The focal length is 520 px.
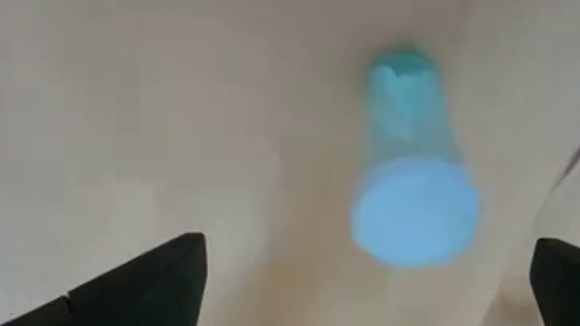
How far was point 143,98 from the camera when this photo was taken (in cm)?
16.9

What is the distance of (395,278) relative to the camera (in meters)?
0.212

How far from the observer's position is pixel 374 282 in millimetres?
214

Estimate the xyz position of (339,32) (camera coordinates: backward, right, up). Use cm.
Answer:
(-14.7, 1.4, 3.7)

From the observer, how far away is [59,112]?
17.7 centimetres

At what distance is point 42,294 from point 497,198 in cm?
20.7

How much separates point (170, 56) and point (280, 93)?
3.5 centimetres

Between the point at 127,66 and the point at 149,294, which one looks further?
the point at 127,66

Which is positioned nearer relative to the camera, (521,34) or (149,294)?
(149,294)

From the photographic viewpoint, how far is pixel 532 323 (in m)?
0.221

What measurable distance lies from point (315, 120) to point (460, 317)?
0.121 m

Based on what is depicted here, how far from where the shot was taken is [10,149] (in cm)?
19.0

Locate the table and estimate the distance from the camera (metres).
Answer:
(48, 71), 0.167 metres

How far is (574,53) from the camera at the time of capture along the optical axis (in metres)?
0.141

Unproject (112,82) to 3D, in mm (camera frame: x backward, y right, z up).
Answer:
(-166, -55, 25)

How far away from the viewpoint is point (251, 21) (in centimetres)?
14.8

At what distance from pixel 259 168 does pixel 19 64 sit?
8.2cm

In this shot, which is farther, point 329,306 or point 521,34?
point 329,306

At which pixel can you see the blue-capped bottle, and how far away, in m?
(413,179), 0.099 m
